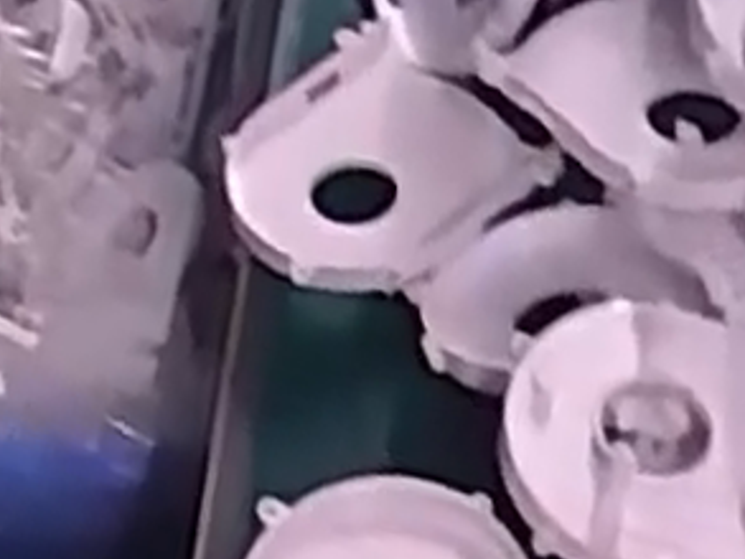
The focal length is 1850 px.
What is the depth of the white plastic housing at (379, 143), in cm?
49.2
